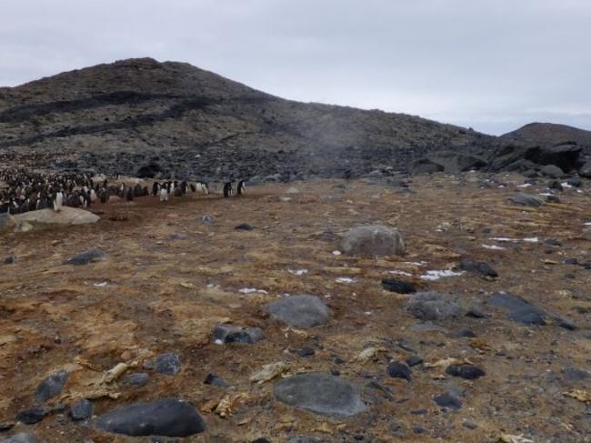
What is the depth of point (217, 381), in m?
3.975
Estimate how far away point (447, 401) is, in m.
3.836
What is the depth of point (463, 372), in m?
4.227
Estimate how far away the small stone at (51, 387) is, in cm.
379.5
